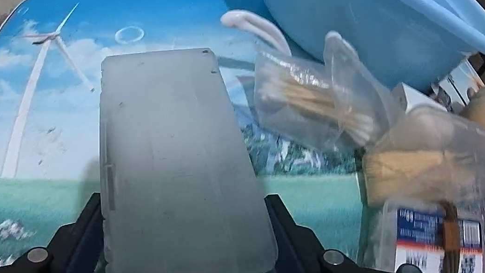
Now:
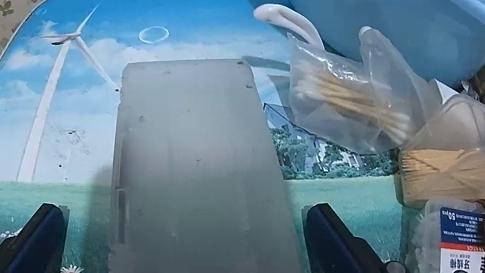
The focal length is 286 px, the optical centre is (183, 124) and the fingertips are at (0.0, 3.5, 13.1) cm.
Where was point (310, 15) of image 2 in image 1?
[280, 17]
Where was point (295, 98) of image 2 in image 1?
[259, 100]
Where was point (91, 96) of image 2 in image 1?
[68, 96]
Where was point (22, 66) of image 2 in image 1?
[4, 66]
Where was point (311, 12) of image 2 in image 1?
[281, 14]
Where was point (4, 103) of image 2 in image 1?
out of view
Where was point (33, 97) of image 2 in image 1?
[14, 97]
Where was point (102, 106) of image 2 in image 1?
[78, 106]
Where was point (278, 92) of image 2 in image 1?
[245, 93]
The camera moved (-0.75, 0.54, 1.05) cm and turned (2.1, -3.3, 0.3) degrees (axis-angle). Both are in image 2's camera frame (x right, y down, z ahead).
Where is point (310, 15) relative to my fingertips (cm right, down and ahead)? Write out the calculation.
Same point in image 1: (280, 17)
Lens distortion: too large to triangulate
Estimated depth ≈ 17.8 cm
Right of the camera ≈ 9.0 cm
Down from the camera ≈ -7.7 cm
From the fingertips = (right, down, depth) − fingertips = (9.0, -7.7, 17.8) − (0.0, 3.5, 13.1) = (9.0, -11.2, 4.7) cm
Would the fingertips close on that exact spot? no
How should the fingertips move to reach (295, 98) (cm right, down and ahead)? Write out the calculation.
Same point in image 1: (259, 100)
Lens distortion: too large to triangulate
Estimated depth ≈ 13.6 cm
Right of the camera ≈ 5.6 cm
Down from the camera ≈ -1.3 cm
From the fingertips = (right, down, depth) − fingertips = (5.6, -1.3, 13.6) − (0.0, 3.5, 13.1) = (5.6, -4.8, 0.5) cm
Would the fingertips close on that exact spot? no
